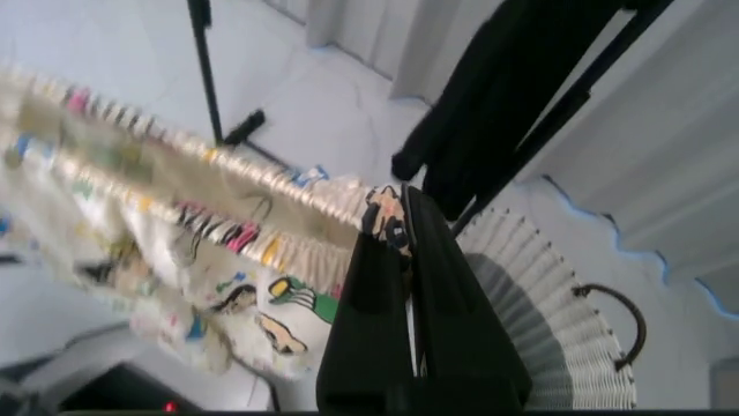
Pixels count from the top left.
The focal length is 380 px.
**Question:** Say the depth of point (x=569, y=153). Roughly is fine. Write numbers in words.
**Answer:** one hundred twenty-seven centimetres

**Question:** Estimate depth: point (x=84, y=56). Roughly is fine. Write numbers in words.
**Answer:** one hundred twenty-four centimetres

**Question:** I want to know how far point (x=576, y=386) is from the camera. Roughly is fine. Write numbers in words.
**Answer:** seventy centimetres

